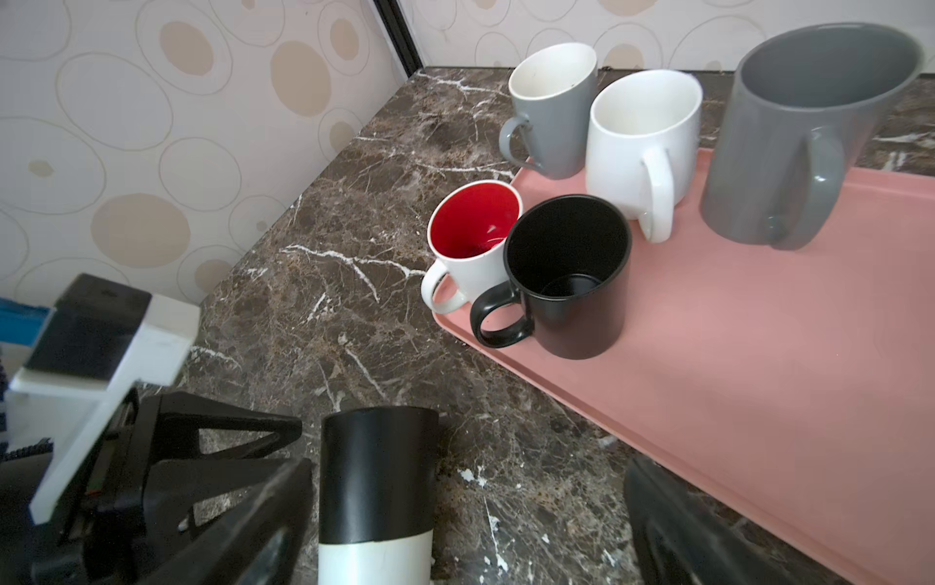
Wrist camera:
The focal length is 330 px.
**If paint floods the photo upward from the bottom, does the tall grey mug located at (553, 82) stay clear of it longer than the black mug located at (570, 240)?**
Yes

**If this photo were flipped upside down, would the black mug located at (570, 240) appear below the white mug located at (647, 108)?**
No

